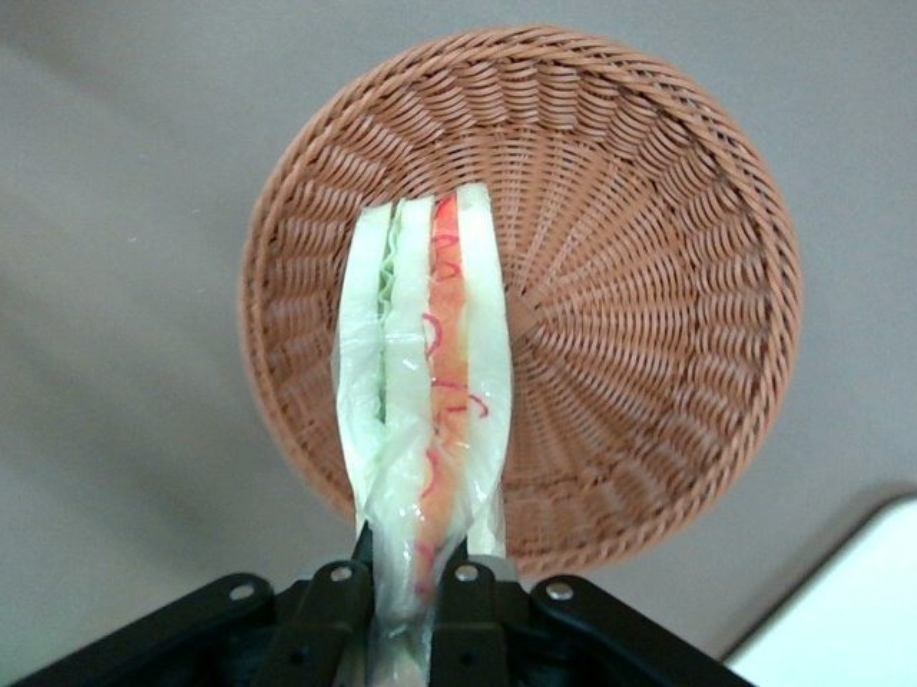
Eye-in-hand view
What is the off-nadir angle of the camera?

14°

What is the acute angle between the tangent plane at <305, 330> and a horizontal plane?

56°

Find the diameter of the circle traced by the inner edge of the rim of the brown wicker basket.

27 cm

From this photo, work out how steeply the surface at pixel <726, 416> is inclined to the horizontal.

65°

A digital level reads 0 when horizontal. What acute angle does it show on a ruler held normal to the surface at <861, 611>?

89°

